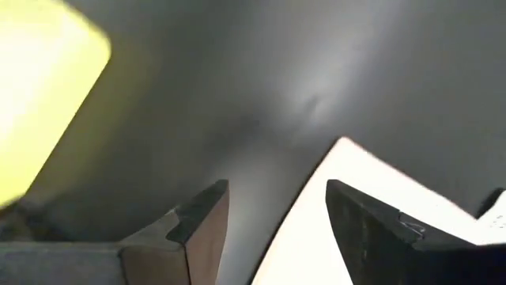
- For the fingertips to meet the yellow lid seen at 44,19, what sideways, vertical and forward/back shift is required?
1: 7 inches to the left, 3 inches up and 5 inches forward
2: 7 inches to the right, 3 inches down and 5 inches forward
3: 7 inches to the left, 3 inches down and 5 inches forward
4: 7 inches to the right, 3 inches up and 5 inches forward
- 1
